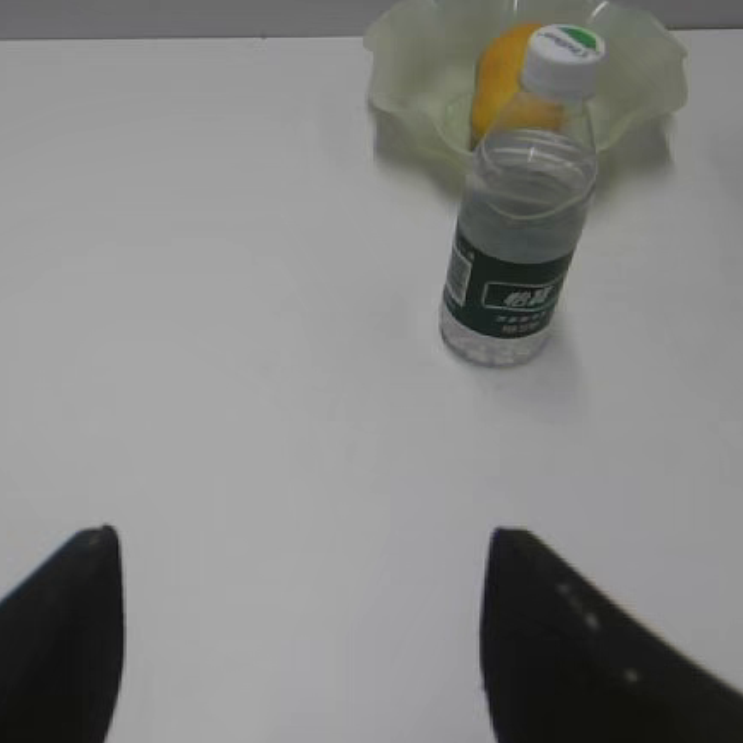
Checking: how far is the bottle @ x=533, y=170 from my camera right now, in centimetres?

36.2cm

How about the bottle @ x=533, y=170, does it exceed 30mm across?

yes

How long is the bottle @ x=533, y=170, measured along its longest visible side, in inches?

6.6in

